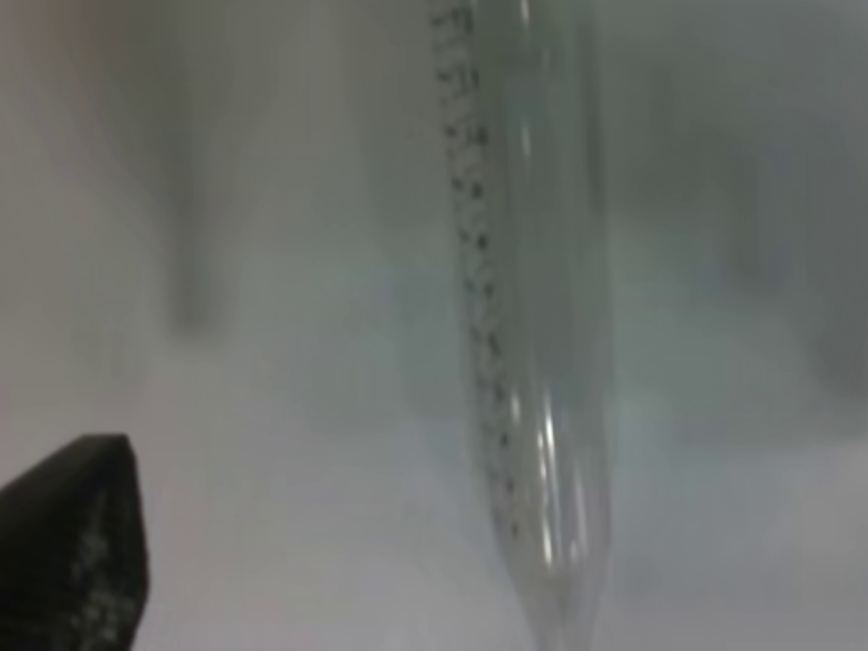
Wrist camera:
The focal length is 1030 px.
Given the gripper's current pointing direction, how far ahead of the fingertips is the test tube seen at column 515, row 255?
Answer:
About 0.038 m.
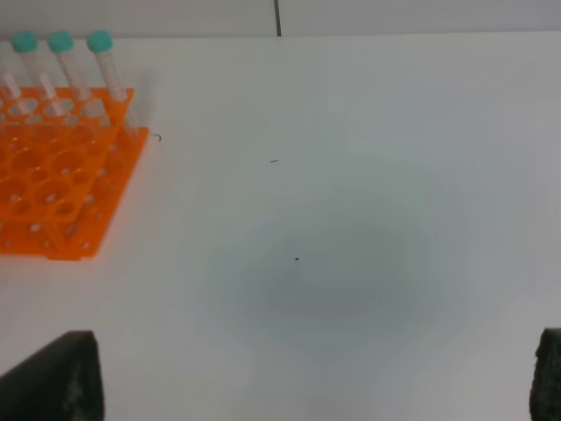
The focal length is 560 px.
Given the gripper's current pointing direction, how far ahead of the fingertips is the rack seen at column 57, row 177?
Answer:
About 0.360 m.
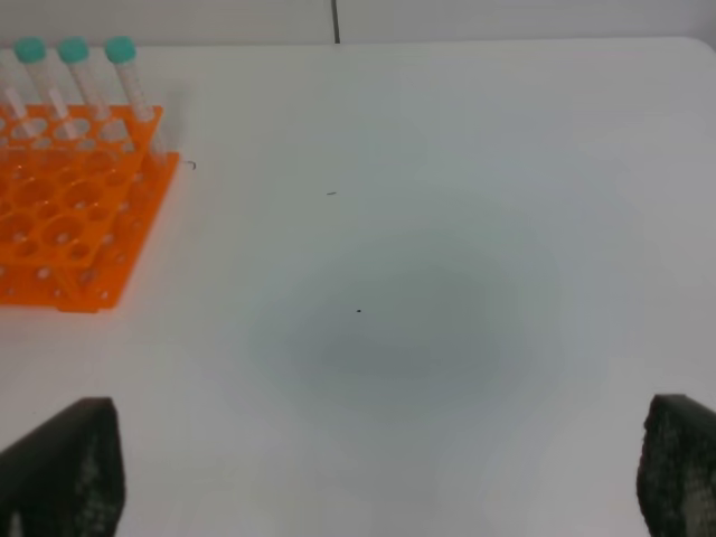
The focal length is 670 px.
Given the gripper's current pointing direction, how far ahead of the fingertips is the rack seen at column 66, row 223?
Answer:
About 0.357 m.
